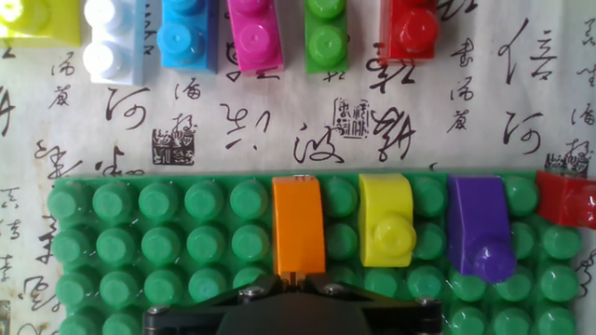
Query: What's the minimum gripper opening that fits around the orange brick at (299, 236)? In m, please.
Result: About 0.032 meters
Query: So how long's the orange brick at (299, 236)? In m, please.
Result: About 0.064 meters
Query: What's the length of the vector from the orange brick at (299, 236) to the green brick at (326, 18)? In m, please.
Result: About 0.151 meters
